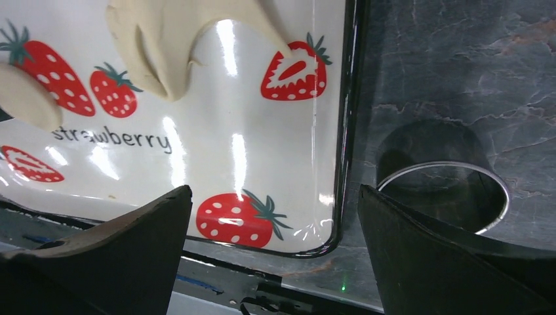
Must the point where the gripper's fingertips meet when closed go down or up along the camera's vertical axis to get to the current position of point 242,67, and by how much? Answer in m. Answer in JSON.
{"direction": "up", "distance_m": 0.065}

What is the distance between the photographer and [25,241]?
42.3 cm

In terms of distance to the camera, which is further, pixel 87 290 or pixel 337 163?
pixel 337 163

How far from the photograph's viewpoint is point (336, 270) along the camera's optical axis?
0.891 feet

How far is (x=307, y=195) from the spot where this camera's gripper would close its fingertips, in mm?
58

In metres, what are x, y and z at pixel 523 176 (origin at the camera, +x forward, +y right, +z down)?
(0.156, 0.137, 0.010)

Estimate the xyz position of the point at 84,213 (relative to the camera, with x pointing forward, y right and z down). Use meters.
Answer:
(0.292, -0.200, 0.057)

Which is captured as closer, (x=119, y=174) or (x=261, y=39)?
(x=261, y=39)

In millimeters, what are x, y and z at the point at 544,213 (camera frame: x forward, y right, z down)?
(169, 161, 33)

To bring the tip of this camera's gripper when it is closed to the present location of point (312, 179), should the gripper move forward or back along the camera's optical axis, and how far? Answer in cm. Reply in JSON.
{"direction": "forward", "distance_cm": 4.1}

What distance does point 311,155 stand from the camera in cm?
17.8

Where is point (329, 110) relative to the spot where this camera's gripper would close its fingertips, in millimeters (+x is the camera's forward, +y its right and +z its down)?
(3, 30, -43)

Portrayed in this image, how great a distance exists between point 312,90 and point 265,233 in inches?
5.65

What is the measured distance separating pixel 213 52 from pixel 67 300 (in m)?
0.119

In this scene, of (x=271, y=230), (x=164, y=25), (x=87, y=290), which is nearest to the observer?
(x=87, y=290)

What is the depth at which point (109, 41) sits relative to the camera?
15.8 centimetres

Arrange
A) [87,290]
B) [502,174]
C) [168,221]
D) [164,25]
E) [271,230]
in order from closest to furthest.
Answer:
[87,290]
[168,221]
[164,25]
[502,174]
[271,230]

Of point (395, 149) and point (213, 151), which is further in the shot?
point (213, 151)

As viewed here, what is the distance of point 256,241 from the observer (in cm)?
24.9

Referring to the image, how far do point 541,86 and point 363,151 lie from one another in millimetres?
84

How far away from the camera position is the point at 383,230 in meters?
0.113

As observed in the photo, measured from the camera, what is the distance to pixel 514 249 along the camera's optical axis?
68mm

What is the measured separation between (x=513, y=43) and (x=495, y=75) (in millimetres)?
14

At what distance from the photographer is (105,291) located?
7.5 cm

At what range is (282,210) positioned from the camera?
22.3 cm

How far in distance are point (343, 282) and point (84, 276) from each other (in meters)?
0.263
